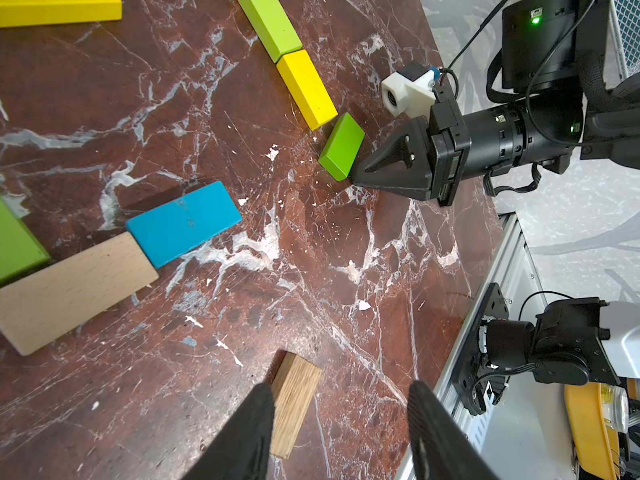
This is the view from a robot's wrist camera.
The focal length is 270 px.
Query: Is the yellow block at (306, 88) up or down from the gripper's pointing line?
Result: up
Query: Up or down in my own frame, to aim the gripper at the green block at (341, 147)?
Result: up
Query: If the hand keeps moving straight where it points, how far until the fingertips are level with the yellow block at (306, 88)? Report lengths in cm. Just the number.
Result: 21.7
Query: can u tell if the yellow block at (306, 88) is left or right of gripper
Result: left
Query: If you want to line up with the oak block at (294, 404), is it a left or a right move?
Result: left
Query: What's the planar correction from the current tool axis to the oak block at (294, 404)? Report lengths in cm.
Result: left 3.4, down 10.2
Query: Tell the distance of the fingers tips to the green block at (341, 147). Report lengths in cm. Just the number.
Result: 21.9
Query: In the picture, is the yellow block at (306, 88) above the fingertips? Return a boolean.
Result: true
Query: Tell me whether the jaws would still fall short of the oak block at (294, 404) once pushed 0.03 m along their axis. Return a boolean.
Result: true
